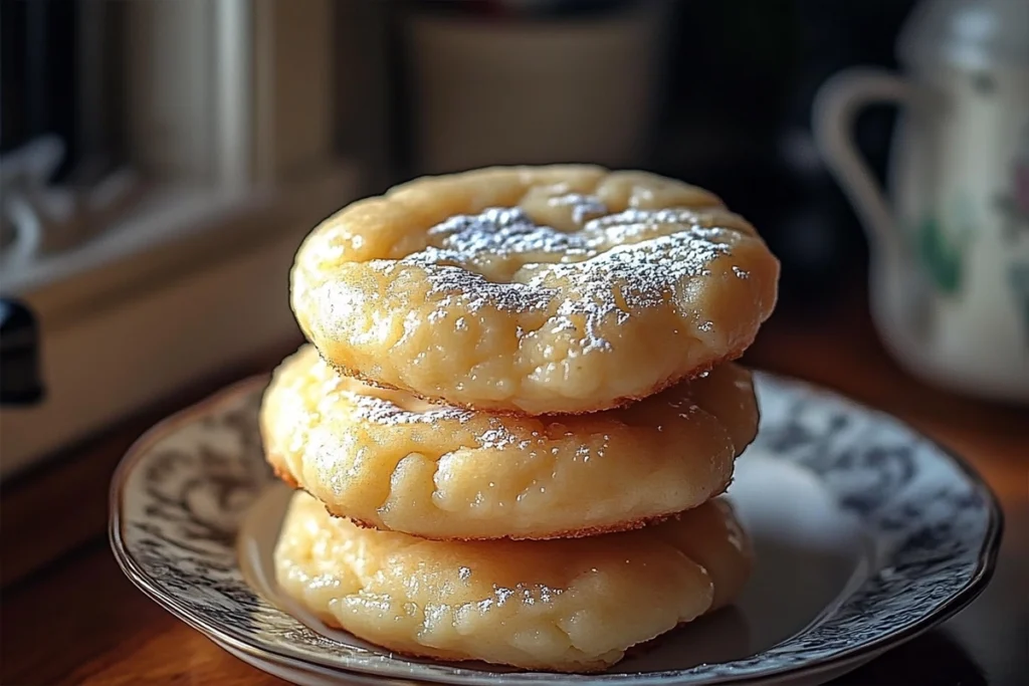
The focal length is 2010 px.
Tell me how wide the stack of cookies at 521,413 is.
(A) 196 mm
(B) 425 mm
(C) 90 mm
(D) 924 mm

C

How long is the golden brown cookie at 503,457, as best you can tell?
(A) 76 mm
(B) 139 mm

A

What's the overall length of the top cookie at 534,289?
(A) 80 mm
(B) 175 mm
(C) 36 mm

A

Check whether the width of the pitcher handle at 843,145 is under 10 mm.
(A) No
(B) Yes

A

